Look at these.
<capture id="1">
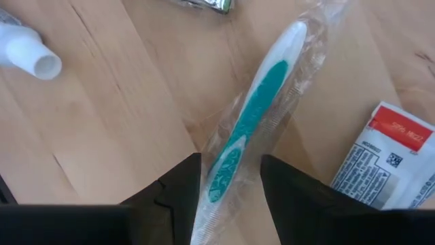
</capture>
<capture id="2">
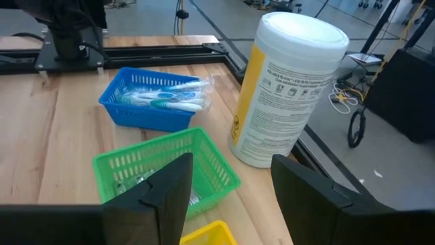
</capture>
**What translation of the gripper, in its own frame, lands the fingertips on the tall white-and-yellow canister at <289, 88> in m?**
0.076 right, 0.003 up, 0.160 forward

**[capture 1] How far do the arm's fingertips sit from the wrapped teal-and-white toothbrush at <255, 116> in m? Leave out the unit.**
0.029

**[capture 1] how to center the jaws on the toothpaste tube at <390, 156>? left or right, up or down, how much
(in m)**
0.055 right, 0.016 up

